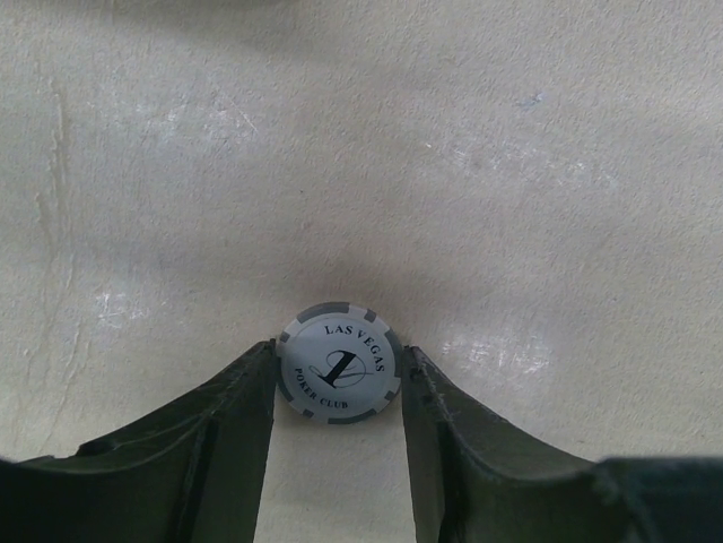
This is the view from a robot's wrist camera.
What depth would a depth sensor at the camera report for the surface at (245,337)?

15.0 centimeters

Find the distance between the surface at (350,191) and the camera.

14.0 centimeters

Estimate how far from the lens the surface at (73,166) is.

13.9 centimeters

Looking at this photo, what's the depth of the surface at (268,298)?

14.7 centimeters

How far away does the surface at (703,78) sit from the point where this was shot?

13.3 centimeters

For this image, determine the depth of the surface at (260,65).

13.2 centimeters

What distance is the surface at (719,80) from the camera at?

13.3 centimeters

